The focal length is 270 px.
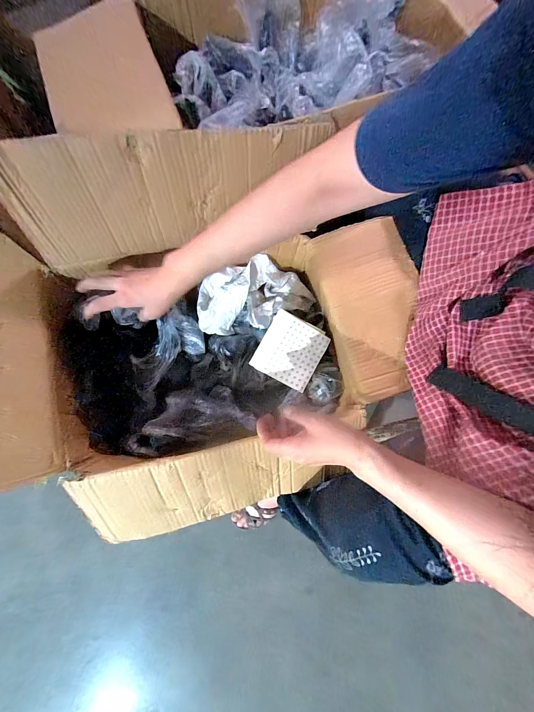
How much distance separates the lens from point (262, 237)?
34.8 cm

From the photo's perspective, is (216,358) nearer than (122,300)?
No

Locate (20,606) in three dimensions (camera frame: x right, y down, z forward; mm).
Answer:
(-647, 657, 696)

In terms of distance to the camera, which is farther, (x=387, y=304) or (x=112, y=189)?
(x=387, y=304)

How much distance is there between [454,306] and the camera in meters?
0.393

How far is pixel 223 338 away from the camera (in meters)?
0.594

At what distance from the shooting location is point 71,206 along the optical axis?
0.402 meters

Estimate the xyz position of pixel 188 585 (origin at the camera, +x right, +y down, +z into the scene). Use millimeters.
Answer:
(-220, 640, 739)

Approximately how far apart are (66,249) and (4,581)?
927mm

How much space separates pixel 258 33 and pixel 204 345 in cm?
66.2

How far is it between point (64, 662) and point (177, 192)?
1.113 metres

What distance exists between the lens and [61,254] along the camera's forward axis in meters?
0.447

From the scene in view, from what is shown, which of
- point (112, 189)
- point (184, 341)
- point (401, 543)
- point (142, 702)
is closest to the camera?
point (401, 543)

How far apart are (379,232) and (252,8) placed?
0.505 m

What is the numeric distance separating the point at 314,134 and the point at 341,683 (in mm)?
1252

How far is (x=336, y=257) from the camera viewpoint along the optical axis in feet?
1.639

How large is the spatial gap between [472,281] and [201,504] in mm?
538

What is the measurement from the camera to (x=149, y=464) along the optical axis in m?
0.393

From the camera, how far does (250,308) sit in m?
0.557

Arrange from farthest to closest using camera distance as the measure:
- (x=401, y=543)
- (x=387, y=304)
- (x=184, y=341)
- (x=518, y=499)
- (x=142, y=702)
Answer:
(x=142, y=702) > (x=184, y=341) > (x=387, y=304) > (x=401, y=543) > (x=518, y=499)

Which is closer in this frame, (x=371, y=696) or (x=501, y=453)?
(x=501, y=453)

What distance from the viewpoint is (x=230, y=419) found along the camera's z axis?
1.797ft

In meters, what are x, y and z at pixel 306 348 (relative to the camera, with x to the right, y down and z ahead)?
(0.079, -0.015, 0.534)
